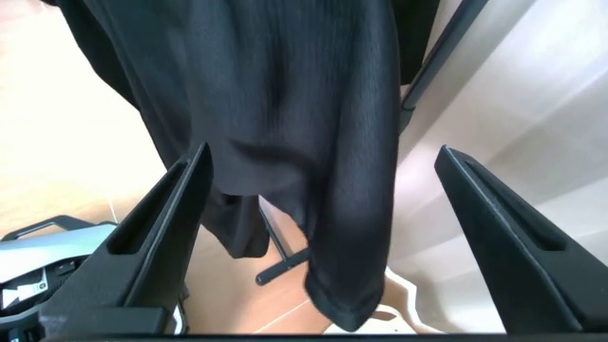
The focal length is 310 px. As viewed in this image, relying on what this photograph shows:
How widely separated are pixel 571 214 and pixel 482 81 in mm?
275

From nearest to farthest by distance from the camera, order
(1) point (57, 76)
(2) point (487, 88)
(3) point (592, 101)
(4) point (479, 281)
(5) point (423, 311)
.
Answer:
(3) point (592, 101), (2) point (487, 88), (4) point (479, 281), (5) point (423, 311), (1) point (57, 76)

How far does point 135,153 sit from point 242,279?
0.650m

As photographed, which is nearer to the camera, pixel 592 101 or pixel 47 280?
pixel 592 101

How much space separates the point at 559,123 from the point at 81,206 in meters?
1.352

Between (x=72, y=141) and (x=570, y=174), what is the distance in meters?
1.505

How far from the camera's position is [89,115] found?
4.081 ft

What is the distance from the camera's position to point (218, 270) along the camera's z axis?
3.490ft

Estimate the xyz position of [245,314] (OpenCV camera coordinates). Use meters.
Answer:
(-0.188, 0.478, 1.019)

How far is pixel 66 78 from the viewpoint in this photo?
1.304 metres

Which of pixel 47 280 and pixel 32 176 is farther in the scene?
pixel 32 176

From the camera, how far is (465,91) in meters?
0.598

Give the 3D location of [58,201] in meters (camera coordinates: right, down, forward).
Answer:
(-0.862, 0.108, 1.072)

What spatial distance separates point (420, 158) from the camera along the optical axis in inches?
30.29

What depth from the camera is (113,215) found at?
1.084 m

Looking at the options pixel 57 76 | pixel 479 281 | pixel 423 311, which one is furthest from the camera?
pixel 57 76

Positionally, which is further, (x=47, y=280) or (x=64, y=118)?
(x=64, y=118)

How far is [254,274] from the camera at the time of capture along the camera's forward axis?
107.5 cm

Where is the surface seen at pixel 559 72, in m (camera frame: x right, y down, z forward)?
(0.395, -0.152, 0.466)

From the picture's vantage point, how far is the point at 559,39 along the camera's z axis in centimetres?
44.3

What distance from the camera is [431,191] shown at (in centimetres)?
80.6

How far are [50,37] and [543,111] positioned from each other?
1.854 metres

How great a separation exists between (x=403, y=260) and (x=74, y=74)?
153.3 cm
